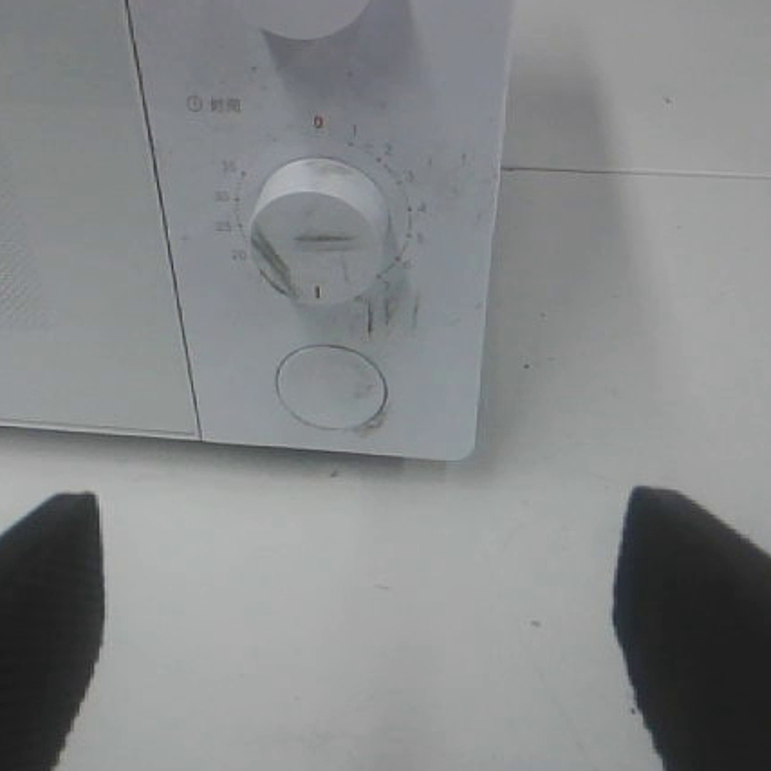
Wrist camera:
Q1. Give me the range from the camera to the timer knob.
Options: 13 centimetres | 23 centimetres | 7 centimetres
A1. 23 centimetres

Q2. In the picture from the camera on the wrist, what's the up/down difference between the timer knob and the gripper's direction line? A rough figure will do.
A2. up by 1 centimetre

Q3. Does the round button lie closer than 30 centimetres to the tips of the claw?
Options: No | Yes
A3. Yes

